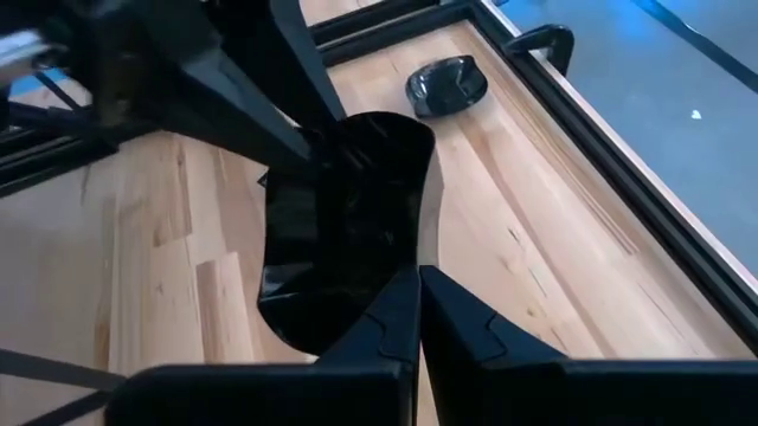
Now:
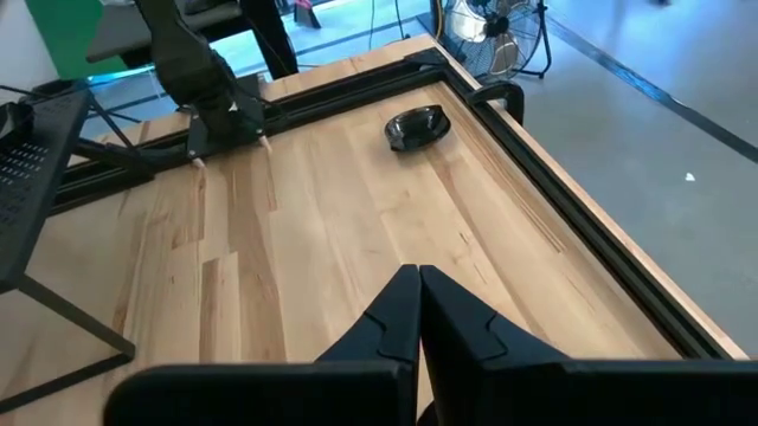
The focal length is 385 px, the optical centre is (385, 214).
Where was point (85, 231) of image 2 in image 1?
[42, 221]
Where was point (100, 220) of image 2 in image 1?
[58, 207]
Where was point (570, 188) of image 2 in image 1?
[642, 173]
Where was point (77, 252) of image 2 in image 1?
[35, 250]
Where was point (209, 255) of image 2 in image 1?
[201, 255]
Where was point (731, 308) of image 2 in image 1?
hidden
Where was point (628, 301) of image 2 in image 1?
[717, 319]
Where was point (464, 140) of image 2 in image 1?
[502, 102]
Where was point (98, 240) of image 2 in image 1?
[60, 234]
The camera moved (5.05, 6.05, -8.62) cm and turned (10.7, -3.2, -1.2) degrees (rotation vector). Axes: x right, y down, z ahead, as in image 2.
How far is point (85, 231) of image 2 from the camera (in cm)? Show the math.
Match in image 1: (42, 221)
Lens distortion: small
With the camera's turn undone = (42, 221) rotated by (-10.7, 3.2, 1.2) degrees = (72, 285)
Parallax in y = 285 − 231 = 54 px
Pixels from centre = 285 − 214 = 71 px
Depth = (focal length × move down − pixels from centre × move ahead) ÷ parallax = (385 × 6.05 − 71 × (-8.62)) ÷ 54 = (2329.25 − (-612.02)) ÷ 54 = 2941.27 ÷ 54 = 54.5 cm
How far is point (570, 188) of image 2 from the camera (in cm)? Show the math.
Match in image 1: (642, 173)
Lens distortion: small
With the camera's turn undone = (642, 173) rotated by (-10.7, 3.2, 1.2) degrees = (674, 251)
Parallax in x = 674 − 570 = 104 px
Pixels from centre = 674 − 385 = 289 px
Depth = (focal length × move right − pixels from centre × move ahead) ÷ parallax = (385 × 5.05 − 289 × (-8.62)) ÷ 104 = (1944.25 − (-2491.18)) ÷ 104 = 4435.43 ÷ 104 = 42.6 cm
